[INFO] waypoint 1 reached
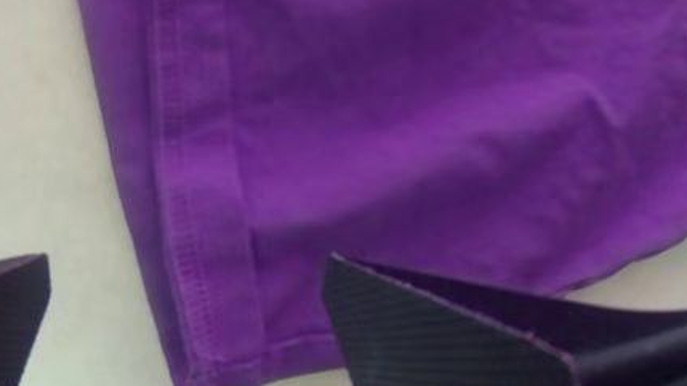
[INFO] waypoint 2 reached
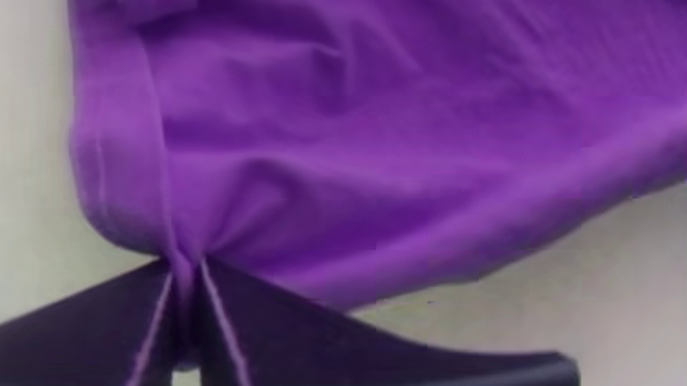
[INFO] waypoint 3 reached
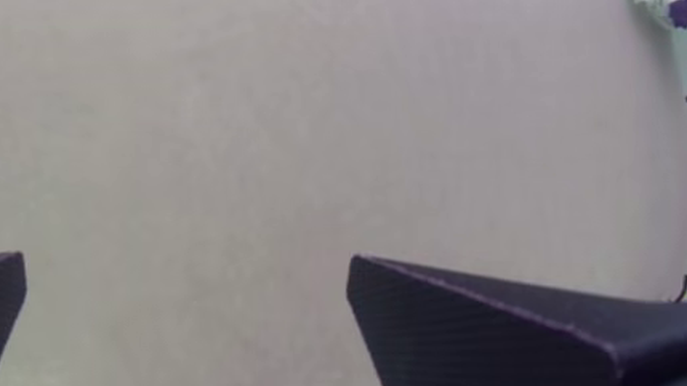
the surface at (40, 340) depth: 19.3 cm.
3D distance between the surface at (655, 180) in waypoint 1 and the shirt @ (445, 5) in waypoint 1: 12.3 cm.
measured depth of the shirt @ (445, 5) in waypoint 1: 16.1 cm.
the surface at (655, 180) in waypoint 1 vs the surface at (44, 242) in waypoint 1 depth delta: 6.7 cm.
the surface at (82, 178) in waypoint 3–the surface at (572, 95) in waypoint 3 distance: 41.6 cm.
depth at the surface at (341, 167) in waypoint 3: 29.2 cm.
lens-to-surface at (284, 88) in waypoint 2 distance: 17.5 cm.
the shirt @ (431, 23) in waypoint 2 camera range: 20.9 cm.
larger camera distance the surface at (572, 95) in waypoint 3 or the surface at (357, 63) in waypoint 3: The surface at (572, 95) in waypoint 3.
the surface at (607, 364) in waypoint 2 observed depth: 27.8 cm.
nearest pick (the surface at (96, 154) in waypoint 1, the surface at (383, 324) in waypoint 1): The surface at (383, 324) in waypoint 1.
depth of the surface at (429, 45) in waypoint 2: 20.8 cm.
